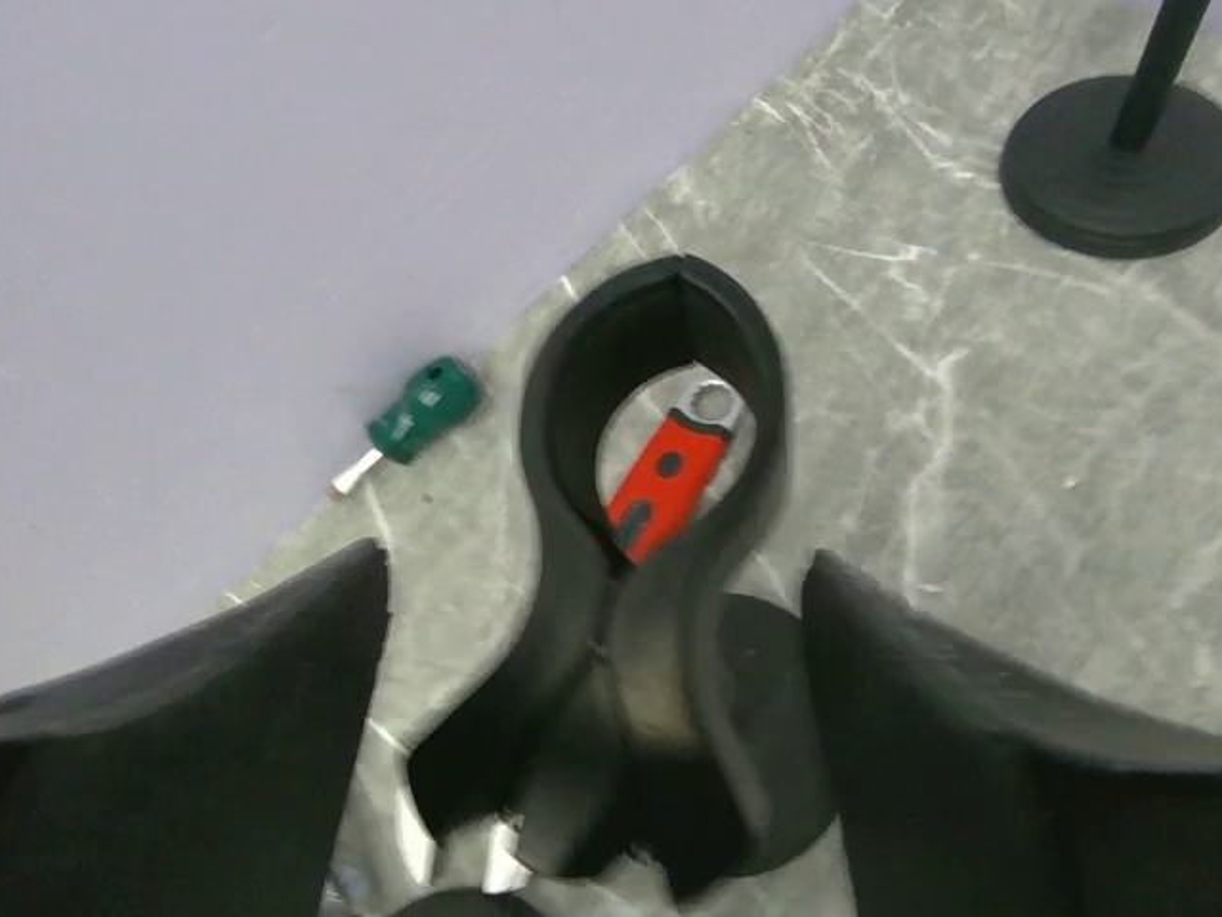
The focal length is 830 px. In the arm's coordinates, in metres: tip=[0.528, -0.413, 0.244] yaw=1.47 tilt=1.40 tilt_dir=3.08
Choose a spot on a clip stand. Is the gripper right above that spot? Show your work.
Clip stand: pixel (1123, 151)
Going straight down, the gripper lands at: (596, 560)
Gap right in the picture ~ 0.209 m
Gap up in the picture ~ 0.273 m
Picture right, in the arm's axes = (cos(yaw), sin(yaw)) = (cos(1.47), sin(1.47)) = (0.101, 0.995)
Picture up, in the arm's axes = (-sin(yaw), cos(yaw)) = (-0.995, 0.101)
Move = gap right * picture right + gap up * picture up = 0.209 * (0.101, 0.995) + 0.273 * (-0.995, 0.101) = (-0.251, 0.236) m
Goal = tip + move = (0.528, -0.413) + (-0.251, 0.236) = (0.277, -0.177) m
Length of the move = sqrt((-0.251)**2 + 0.236**2) = 0.345 m
Lined up (within 0.02 m)? 0.345 >= 0.02, so no
